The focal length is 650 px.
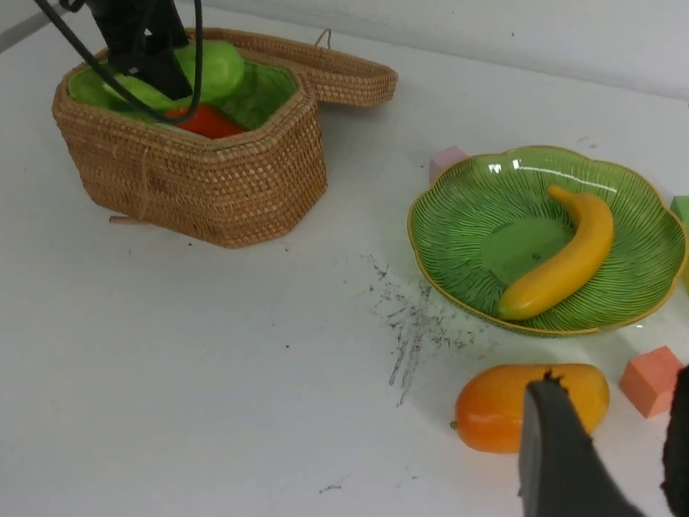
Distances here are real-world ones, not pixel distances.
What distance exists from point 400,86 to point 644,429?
0.546 metres

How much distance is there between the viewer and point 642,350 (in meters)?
0.546

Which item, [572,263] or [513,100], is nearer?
[572,263]

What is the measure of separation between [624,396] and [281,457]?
0.277 metres

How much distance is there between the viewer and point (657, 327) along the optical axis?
561 mm

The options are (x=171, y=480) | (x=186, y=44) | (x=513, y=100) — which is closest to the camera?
(x=171, y=480)

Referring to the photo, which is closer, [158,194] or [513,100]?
[158,194]

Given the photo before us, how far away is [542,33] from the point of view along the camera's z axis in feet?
2.781

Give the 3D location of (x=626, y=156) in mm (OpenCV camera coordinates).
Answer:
(317, -114, 727)

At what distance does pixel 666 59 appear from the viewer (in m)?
0.793

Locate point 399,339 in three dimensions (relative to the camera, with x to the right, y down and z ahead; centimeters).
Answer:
(4.9, 7.2, 57.7)

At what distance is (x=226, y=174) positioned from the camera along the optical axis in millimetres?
594

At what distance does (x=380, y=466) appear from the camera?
49.4 cm

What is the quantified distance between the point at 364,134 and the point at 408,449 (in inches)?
16.86

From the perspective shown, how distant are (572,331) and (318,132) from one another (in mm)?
310

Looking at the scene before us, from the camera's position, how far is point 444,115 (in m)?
0.816

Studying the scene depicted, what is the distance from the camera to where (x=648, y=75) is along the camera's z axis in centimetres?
81.6

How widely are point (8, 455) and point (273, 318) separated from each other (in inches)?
9.47

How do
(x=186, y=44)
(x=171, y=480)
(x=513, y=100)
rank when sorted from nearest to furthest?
(x=171, y=480) → (x=186, y=44) → (x=513, y=100)

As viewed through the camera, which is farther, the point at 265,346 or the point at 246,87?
the point at 246,87

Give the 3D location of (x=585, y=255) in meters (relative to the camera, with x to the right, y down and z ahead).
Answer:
(0.214, -0.002, 0.575)

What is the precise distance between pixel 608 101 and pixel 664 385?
1.441ft

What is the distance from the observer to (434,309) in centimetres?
59.8
